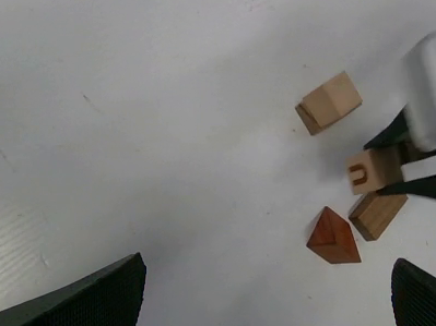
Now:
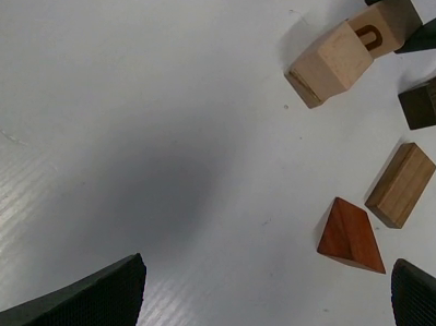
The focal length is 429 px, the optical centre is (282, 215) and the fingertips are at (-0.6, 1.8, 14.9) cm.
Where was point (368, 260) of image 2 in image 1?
[349, 252]
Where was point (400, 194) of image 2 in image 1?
[377, 212]
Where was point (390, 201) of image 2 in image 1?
[369, 215]
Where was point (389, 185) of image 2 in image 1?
[368, 204]
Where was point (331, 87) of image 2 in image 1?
[330, 115]
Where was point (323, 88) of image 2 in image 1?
[324, 116]
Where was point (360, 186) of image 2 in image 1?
[345, 203]
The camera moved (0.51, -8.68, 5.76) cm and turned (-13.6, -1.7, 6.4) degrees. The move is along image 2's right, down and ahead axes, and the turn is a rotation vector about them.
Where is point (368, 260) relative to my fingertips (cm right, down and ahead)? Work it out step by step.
In image 1: (349, 252)
Lens distortion: small
Corrected for the turn = (349, 252) rotated by (13.6, 1.7, -6.4) degrees = (361, 141)
Shift in y = 141 - 260 = -119 px
Pixels from centre = 141 - 215 = -74 px
Depth = (focal length * move down - pixels from centre * move ahead) / shift = (429 * (-8.68) - (-74) * 5.76) / (-119) = (-3723.72 - (-426.24)) / (-119) = -3297.48 / (-119) = 27.7 cm
Right of the camera = (x - centre x) * depth / focal length = (368 - 282) * 27.7 / 429 = 5.6 cm
Down from the camera = (y - centre y) * depth / focal length = (260 - 215) * 27.7 / 429 = 2.9 cm
From the fingertips = (right, down, depth) - fingertips = (5.6, 2.9, 27.7) - (-0.6, 1.8, 14.9) = (6.2, 1.1, 12.8) cm
If I closed now, would that point be between the fingertips? no
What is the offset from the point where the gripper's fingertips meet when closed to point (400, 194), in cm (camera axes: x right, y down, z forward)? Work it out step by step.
In image 1: (377, 212)
Lens distortion: small
Corrected for the turn = (377, 212) rotated by (13.6, 1.7, -6.4) degrees = (387, 96)
Shift in y = 96 - 194 = -98 px
Pixels from centre = 96 - 215 = -119 px
Depth = (focal length * move down - pixels from centre * move ahead) / shift = (429 * (-8.68) - (-119) * 5.76) / (-98) = (-3723.72 - (-685.44)) / (-98) = -3038.28 / (-98) = 31.0 cm
Right of the camera = (x - centre x) * depth / focal length = (400 - 282) * 31.0 / 429 = 8.5 cm
Down from the camera = (y - centre y) * depth / focal length = (194 - 215) * 31.0 / 429 = -1.5 cm
From the fingertips = (right, down, depth) - fingertips = (8.5, -1.5, 31.0) - (-0.6, 1.8, 14.9) = (9.1, -3.3, 16.1) cm
If I closed now, would that point be between the fingertips? no
